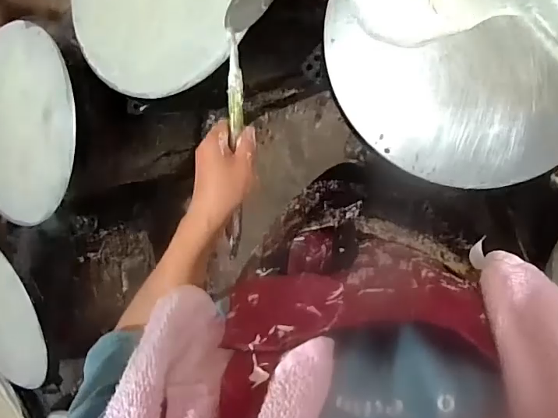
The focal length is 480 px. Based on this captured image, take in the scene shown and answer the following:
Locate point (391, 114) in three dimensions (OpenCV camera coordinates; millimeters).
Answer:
(141, -120, 586)

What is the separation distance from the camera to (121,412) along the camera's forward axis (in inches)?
9.09

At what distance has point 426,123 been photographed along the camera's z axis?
0.572m

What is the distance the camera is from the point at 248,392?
0.257m

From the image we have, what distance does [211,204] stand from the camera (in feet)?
1.635

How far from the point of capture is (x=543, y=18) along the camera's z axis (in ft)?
1.609

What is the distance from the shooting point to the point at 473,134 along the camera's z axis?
55.6 cm

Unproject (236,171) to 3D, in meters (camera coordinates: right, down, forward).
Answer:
(-0.045, -0.039, 0.510)

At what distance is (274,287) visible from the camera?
37.8 cm

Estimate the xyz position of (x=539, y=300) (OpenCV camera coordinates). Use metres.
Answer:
(0.181, 0.071, 0.302)

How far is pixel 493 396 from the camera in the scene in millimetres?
237

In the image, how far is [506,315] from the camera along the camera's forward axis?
295mm
